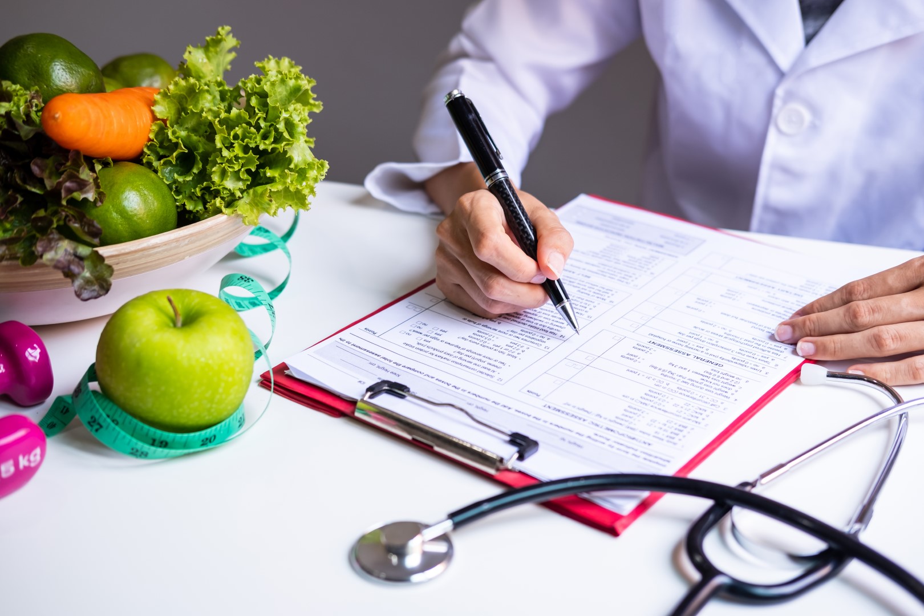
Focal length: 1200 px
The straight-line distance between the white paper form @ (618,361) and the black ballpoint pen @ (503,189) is 0.120 metres.
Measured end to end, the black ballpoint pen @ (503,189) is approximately 0.146 metres.
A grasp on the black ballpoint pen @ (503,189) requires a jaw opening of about 0.011 metres.
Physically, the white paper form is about 0.278 metres in length.
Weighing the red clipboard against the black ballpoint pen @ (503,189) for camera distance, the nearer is the red clipboard.
